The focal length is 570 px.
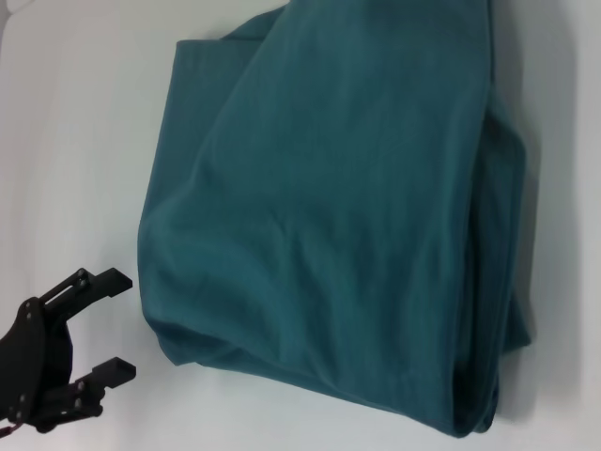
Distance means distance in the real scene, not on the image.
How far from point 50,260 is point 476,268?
1.545 feet

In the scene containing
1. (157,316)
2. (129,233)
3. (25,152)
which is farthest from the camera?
(25,152)

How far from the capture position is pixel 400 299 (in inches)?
9.49

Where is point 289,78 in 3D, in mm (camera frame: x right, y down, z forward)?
(-8, -78, 295)

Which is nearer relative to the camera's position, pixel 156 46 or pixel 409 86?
pixel 409 86

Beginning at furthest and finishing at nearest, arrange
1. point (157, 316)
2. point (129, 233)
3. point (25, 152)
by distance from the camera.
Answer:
point (25, 152) → point (129, 233) → point (157, 316)

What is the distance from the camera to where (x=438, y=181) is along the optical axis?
240 millimetres

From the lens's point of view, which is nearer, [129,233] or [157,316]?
[157,316]

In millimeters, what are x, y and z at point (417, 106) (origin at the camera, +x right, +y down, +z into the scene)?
(49, -54, 252)

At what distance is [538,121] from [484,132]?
25mm

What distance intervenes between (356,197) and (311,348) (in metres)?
0.074

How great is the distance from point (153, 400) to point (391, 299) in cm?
25.5

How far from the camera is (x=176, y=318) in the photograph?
0.343 meters

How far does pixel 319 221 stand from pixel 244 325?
0.248 feet

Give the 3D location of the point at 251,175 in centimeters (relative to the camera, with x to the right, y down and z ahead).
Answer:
(-2.9, -2.9, 30.6)

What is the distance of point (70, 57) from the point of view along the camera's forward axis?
23.01 inches

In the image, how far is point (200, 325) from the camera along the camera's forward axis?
32.8cm

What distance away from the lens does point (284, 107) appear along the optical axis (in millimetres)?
296

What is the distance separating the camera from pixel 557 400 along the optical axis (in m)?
0.234

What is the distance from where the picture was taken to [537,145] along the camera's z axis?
250mm

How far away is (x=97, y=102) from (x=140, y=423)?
0.961 ft

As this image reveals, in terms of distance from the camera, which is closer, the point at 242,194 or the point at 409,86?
the point at 409,86

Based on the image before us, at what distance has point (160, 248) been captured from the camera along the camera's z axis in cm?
34.9
